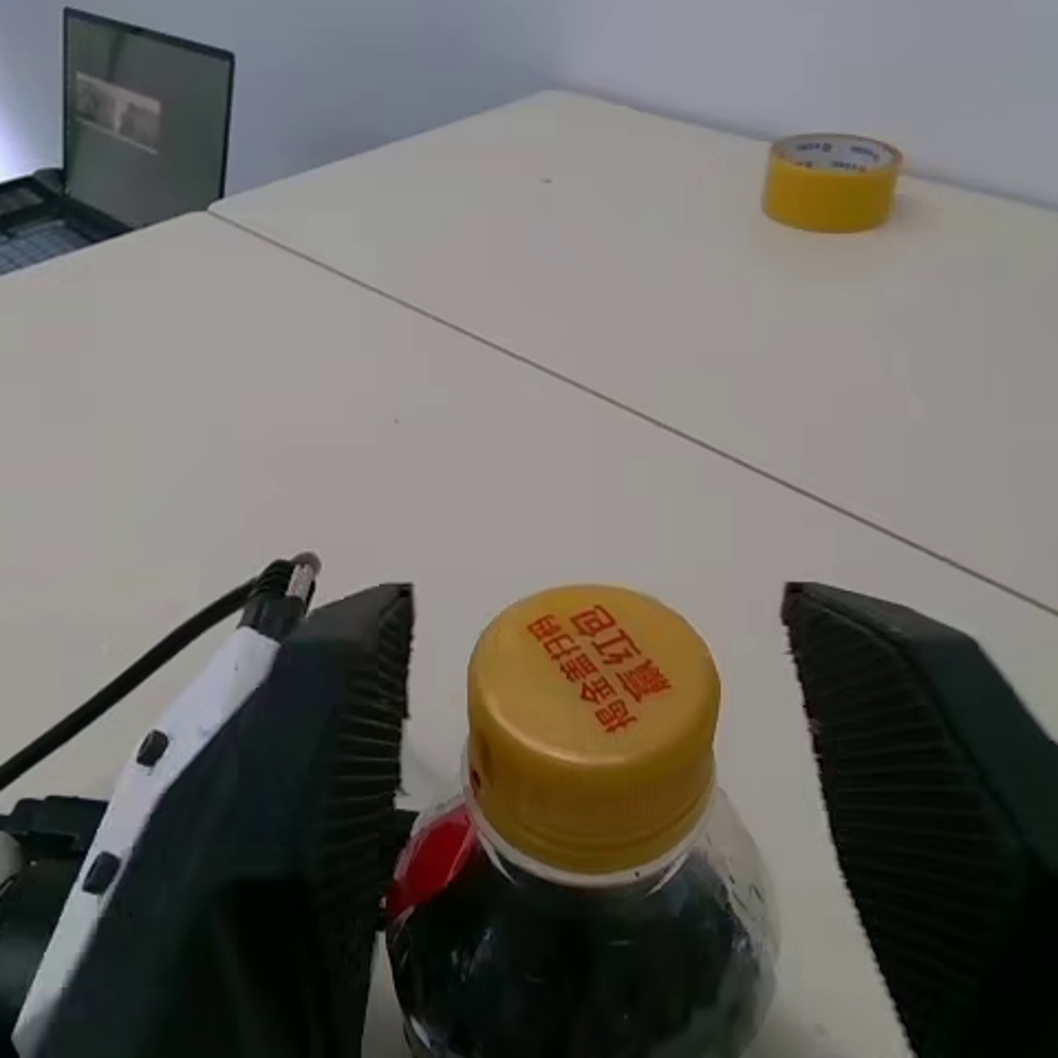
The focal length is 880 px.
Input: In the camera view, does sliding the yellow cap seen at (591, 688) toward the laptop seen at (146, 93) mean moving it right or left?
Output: left
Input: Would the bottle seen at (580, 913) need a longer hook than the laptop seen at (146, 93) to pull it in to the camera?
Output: no
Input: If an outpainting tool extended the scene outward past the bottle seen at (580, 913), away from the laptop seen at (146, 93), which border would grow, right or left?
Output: right
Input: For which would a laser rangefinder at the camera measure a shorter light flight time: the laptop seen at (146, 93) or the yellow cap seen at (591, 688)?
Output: the yellow cap
